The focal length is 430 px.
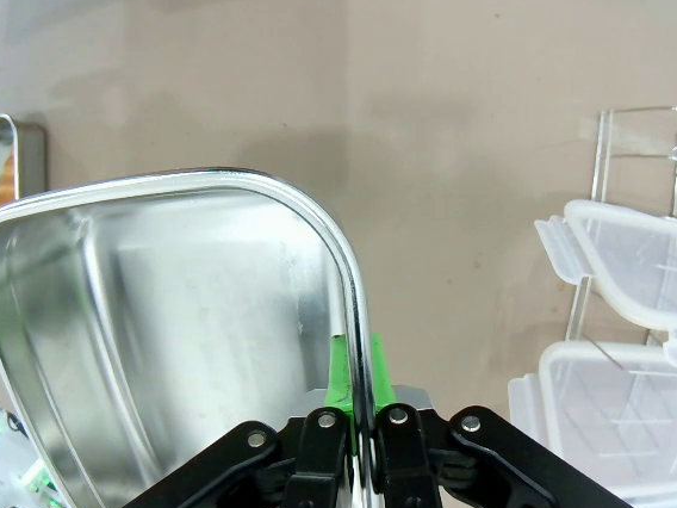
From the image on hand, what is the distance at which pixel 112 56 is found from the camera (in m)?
0.346

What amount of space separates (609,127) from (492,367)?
23.6 cm

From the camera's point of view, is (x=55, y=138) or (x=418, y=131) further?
(x=55, y=138)

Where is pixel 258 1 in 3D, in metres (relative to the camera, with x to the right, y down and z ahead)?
(-0.070, -0.213, 0.321)

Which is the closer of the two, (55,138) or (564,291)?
(564,291)

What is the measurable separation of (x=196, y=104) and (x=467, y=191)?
9.44 inches

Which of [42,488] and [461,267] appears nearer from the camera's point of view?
[461,267]

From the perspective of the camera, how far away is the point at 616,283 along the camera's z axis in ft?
0.657

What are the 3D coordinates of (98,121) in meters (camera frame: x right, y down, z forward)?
(-0.232, -0.129, 0.361)

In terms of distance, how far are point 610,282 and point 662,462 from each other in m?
0.209

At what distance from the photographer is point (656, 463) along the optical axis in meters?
0.263

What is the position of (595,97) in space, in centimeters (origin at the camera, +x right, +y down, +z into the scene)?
(21.2, -13.3, 30.1)

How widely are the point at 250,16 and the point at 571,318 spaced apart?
0.381 meters

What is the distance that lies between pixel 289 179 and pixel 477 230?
159 millimetres

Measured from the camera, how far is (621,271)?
0.223 metres

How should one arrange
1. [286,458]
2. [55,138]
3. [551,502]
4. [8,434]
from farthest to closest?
1. [8,434]
2. [55,138]
3. [286,458]
4. [551,502]

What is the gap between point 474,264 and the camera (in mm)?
345

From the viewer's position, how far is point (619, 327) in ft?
1.111

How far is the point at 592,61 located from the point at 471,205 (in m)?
0.168

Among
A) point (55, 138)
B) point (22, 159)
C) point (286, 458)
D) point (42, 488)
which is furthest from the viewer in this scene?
point (42, 488)

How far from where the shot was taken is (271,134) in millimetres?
344

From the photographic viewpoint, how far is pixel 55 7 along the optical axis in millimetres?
342

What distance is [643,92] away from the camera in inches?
11.50
